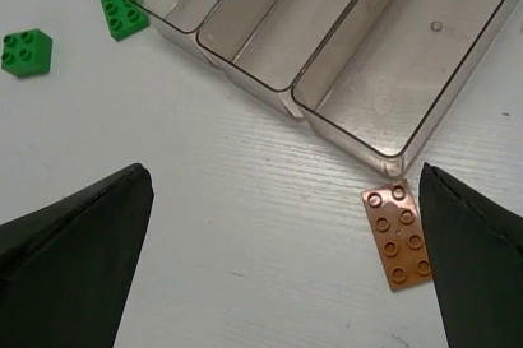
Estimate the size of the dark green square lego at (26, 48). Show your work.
Actual size: about 3.7 cm
Edges: (26, 31), (26, 75)
Apparent size = 75 - 31 = 44 px
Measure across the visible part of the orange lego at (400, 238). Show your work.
Actual size: about 6.3 cm
Edges: (384, 186), (414, 283)
Apparent size = sqrt((414 - 384)^2 + (283 - 186)^2) = 102 px
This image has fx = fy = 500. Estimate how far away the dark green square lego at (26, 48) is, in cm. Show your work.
Depth = focal length * actual size / apparent size = 500 * 3.7 / 44 = 42.0 cm
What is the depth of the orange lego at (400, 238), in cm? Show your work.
Depth = focal length * actual size / apparent size = 500 * 6.3 / 102 = 30.9 cm
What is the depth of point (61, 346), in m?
0.096
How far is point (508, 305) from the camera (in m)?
0.086
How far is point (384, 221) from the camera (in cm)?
32.3
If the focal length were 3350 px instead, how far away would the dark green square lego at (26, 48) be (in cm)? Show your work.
Depth = focal length * actual size / apparent size = 3350 * 3.7 / 44 = 281.7 cm
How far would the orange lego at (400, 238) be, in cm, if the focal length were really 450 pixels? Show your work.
Depth = focal length * actual size / apparent size = 450 * 6.3 / 102 = 27.8 cm
